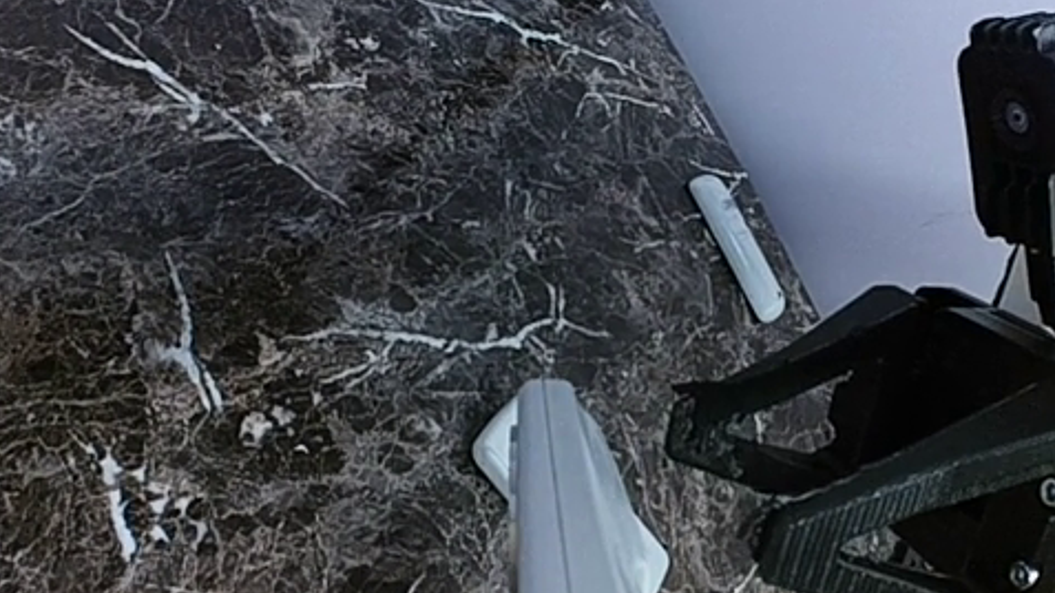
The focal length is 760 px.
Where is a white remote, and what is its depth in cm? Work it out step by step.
Location: (717, 206)
Edges: (701, 175), (777, 317)
Apparent size = sqrt((777 - 701)^2 + (317 - 175)^2) = 161 px
True size ≈ 14.4 cm
Distance from the camera = focal length * true size / apparent size = 760 * 14.4 / 161 = 68.0 cm
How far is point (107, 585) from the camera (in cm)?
20.8
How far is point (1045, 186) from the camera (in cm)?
15.2
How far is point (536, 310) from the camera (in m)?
0.450
